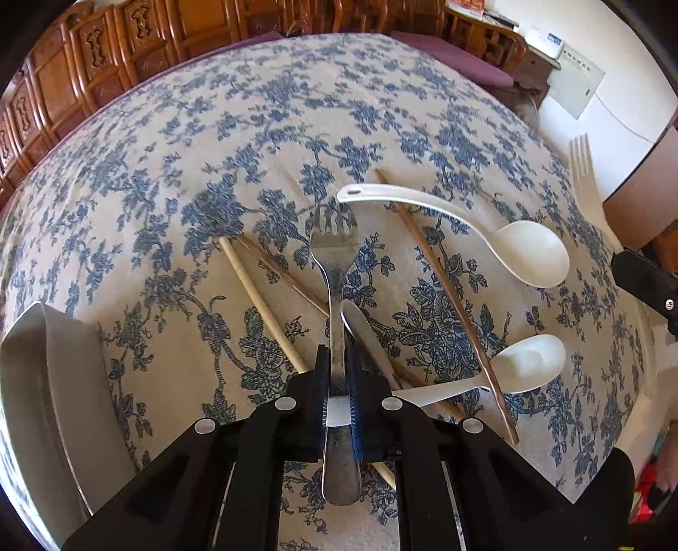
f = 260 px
Query: Which one's nearer, point x=317, y=495 or the tablecloth at x=178, y=178?
Result: Between point x=317, y=495 and the tablecloth at x=178, y=178, the one more in the foreground is point x=317, y=495.
Query: Which one's nearer, point x=474, y=109 or the white spoon at x=521, y=365?
Result: Between point x=474, y=109 and the white spoon at x=521, y=365, the one more in the foreground is the white spoon at x=521, y=365.
Query: Which one's nearer, point x=264, y=436 or point x=346, y=339?
Result: Between point x=264, y=436 and point x=346, y=339, the one more in the foreground is point x=264, y=436.
Query: Which one's nearer, point x=238, y=107 or the metal fork at x=335, y=271?
Result: Between point x=238, y=107 and the metal fork at x=335, y=271, the one more in the foreground is the metal fork at x=335, y=271.
Query: Which one's nearer, point x=375, y=190 or point x=479, y=360?
Result: Between point x=375, y=190 and point x=479, y=360, the one more in the foreground is point x=479, y=360.
Query: How far do you reckon the metal fork at x=335, y=271 is from point x=264, y=436?
Result: A string stretched from the metal fork at x=335, y=271 to point x=264, y=436 would measure 9.3 cm.
Query: The tablecloth at x=178, y=178 is how far from point x=346, y=339?
Result: A string stretched from point x=346, y=339 to the tablecloth at x=178, y=178 would measure 18.8 cm.
Query: What is the distance between the white spoon at x=521, y=365 and point x=317, y=495, measured point to point?
Result: The segment joining the white spoon at x=521, y=365 and point x=317, y=495 has a length of 14.0 cm.
